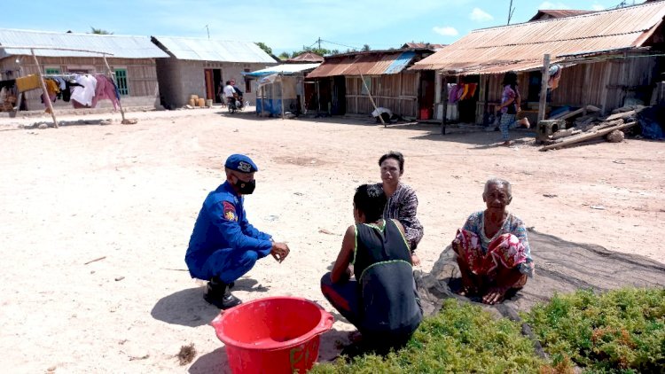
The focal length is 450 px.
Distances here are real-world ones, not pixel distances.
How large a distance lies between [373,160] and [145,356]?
24.8ft

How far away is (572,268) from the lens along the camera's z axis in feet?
13.1

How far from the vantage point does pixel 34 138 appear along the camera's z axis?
14086 millimetres

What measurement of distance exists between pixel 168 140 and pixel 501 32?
1396 centimetres

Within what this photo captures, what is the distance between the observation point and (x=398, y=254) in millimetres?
2736

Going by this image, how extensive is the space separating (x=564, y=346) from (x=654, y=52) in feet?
49.8

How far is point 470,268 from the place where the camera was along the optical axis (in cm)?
362

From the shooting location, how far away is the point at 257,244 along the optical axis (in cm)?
352

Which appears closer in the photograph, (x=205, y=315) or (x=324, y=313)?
(x=324, y=313)

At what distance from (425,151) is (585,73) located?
6.63 meters

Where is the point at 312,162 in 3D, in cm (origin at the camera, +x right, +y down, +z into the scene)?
(-45, -55, 1002)

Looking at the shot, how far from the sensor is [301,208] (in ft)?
21.1

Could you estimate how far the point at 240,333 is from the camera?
2910mm

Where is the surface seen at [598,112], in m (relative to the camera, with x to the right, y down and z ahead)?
(8.03, -2.27, 13.51)

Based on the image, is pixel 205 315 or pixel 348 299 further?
pixel 205 315

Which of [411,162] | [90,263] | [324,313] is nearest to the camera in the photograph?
[324,313]

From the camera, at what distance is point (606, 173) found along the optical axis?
27.1ft

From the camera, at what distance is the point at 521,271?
338 centimetres

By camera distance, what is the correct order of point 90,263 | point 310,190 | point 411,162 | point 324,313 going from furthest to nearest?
point 411,162 → point 310,190 → point 90,263 → point 324,313

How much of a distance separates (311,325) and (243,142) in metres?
11.1

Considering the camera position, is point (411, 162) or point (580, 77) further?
point (580, 77)

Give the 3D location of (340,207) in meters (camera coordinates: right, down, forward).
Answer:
(0.11, 0.30, 6.45)

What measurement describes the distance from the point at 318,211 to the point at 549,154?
22.2 ft
